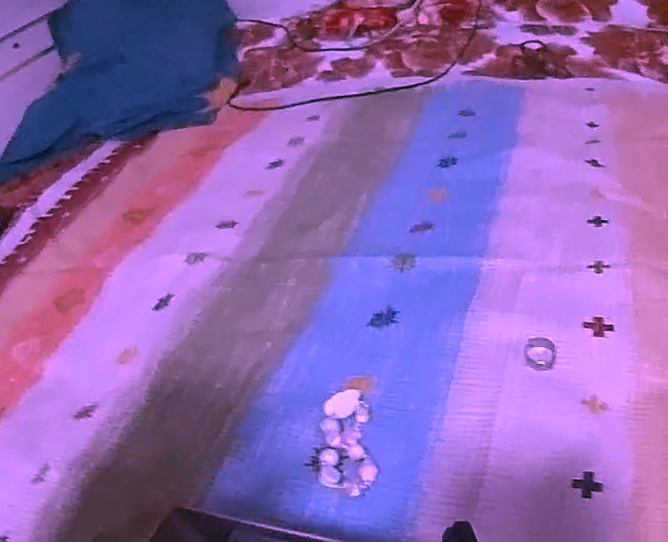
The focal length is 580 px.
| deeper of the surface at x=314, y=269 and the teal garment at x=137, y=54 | teal garment at x=137, y=54 |
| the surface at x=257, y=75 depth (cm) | 94.0 |
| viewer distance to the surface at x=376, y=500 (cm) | 27.7 |
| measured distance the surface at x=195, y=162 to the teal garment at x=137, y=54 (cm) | 37.3 |
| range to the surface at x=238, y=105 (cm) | 85.4 |
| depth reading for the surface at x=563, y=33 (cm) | 79.1 |
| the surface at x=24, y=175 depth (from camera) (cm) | 87.0 |
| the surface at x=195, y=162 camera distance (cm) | 70.7 |
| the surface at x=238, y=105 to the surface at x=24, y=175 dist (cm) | 37.7 |
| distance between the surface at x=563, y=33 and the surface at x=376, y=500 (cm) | 78.3 |
